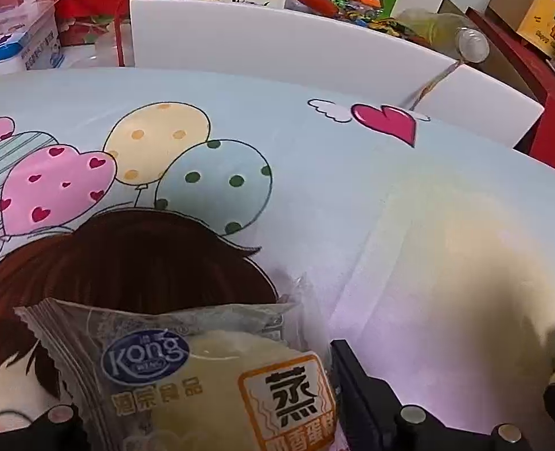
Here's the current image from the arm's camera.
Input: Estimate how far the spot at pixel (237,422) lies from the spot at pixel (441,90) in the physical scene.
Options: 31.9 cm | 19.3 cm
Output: 31.9 cm
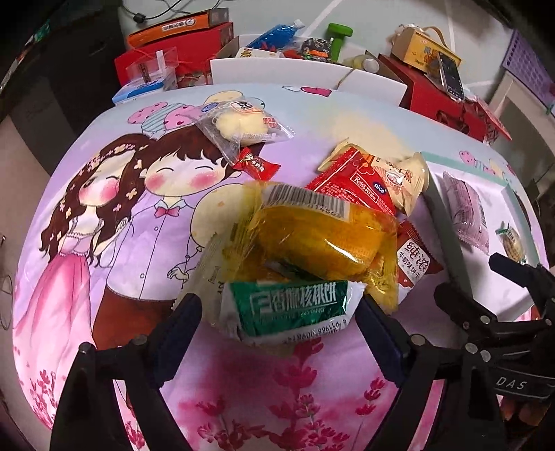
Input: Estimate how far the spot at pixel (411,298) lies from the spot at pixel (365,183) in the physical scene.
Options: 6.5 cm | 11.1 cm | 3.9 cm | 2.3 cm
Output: 11.1 cm
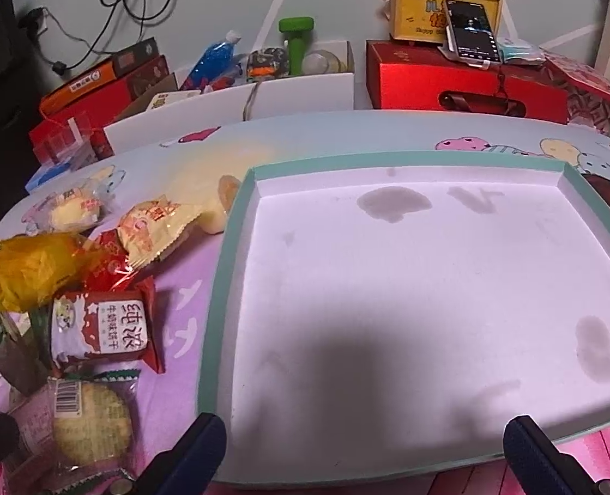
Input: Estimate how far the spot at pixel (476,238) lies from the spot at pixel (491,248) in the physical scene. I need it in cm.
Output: 1.4 cm
